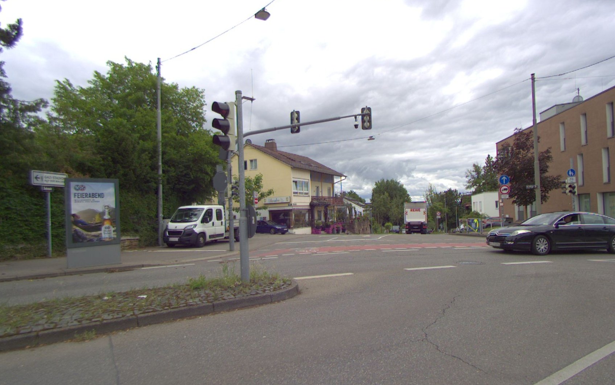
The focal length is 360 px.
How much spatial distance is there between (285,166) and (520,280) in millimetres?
32959

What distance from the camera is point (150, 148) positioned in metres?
19.6

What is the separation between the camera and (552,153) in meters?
33.6

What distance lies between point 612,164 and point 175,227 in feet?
98.6

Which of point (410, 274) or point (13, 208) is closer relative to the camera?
point (410, 274)

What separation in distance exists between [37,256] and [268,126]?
1011 cm

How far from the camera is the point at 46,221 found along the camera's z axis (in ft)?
44.4

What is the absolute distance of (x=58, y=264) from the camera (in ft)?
34.6

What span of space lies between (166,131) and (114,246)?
12147 mm

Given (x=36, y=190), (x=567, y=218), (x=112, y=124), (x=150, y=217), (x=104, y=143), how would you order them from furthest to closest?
(x=112, y=124), (x=150, y=217), (x=104, y=143), (x=36, y=190), (x=567, y=218)

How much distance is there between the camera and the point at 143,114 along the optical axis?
22796mm

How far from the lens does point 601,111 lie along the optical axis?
87.8 feet

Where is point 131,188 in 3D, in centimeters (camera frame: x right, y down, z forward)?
(-888, -18, 1809)

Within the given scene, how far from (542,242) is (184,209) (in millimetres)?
17139

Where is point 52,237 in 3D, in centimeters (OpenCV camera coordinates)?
(-1013, 172, 1420)

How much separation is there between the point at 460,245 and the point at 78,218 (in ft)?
44.5

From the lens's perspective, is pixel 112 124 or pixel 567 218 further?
pixel 112 124

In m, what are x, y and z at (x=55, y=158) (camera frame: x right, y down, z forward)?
(-9.98, -1.27, 14.22)

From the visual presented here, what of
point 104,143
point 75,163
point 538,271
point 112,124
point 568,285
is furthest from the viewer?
point 112,124

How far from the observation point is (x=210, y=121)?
6.39 meters

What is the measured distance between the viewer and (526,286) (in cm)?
667

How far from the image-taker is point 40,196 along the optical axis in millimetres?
13951

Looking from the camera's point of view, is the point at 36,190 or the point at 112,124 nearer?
the point at 36,190
